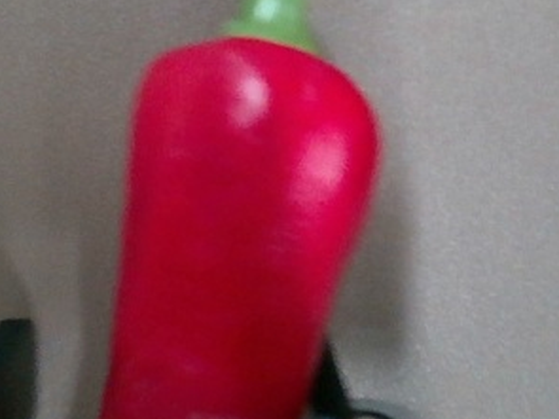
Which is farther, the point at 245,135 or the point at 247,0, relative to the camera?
the point at 247,0

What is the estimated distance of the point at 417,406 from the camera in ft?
0.507

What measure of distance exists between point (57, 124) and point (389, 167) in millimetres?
65

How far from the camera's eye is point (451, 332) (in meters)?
0.152

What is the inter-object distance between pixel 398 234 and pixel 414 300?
0.014m

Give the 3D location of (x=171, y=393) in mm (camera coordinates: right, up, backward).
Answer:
(-17, -29, -120)

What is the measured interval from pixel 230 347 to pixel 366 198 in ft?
0.104

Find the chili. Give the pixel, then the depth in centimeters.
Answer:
(230,230), 11.1 centimeters

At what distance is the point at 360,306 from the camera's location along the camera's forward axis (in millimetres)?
149

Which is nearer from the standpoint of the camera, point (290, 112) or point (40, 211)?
point (290, 112)

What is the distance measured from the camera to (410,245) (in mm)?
148

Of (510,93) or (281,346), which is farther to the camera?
(510,93)

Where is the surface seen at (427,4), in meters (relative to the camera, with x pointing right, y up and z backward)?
(0.028, 0.039, -0.139)

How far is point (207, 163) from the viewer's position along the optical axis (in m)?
0.108

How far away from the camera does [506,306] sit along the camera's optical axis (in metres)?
0.151

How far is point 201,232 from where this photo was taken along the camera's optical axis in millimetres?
111

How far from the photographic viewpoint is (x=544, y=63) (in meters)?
0.142
